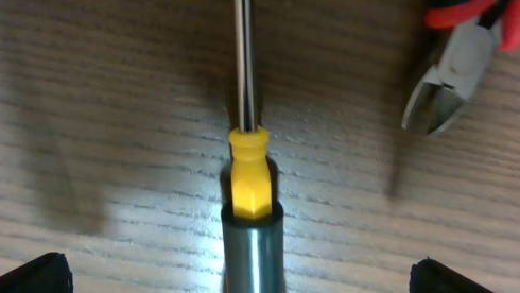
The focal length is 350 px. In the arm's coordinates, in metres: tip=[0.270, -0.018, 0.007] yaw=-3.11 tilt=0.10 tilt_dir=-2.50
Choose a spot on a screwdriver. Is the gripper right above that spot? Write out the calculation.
Screwdriver: pixel (248, 169)
Spot straight below the gripper: (237, 266)
Error right in the image: about 0.003 m
Error up in the image: about 0.028 m
Image right, in the arm's axes = (cos(yaw), sin(yaw)) = (cos(-3.11), sin(-3.11)) = (-1.000, -0.032)
Image up, in the arm's axes = (-sin(yaw), cos(yaw)) = (0.032, -1.000)
Move = error right * image right + error up * image up = 0.003 * (-1.000, -0.032) + 0.028 * (0.032, -1.000) = (-0.002, -0.028) m
Goal = tip + move = (0.270, -0.018) + (-0.002, -0.028) = (0.268, -0.046) m
Length of the move = sqrt((-0.002)^2 + (-0.028)^2) = 0.028 m
Lined up (within 0.02 m)? 0.028 >= 0.02, so no
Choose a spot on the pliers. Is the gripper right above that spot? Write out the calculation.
Pliers: pixel (453, 73)
Spot straight below the gripper: (237, 266)
Error right in the image: about 0.055 m
Error up in the image: about 0.053 m
Image right, in the arm's axes = (cos(yaw), sin(yaw)) = (cos(-3.11), sin(-3.11)) = (-1.000, -0.032)
Image up, in the arm's axes = (-sin(yaw), cos(yaw)) = (0.032, -1.000)
Move = error right * image right + error up * image up = 0.055 * (-1.000, -0.032) + 0.053 * (0.032, -1.000) = (-0.053, -0.055) m
Goal = tip + move = (0.270, -0.018) + (-0.053, -0.055) = (0.217, -0.073) m
Length of the move = sqrt((-0.053)^2 + (-0.055)^2) = 0.076 m
Lined up (within 0.02 m)? 0.076 >= 0.02, so no
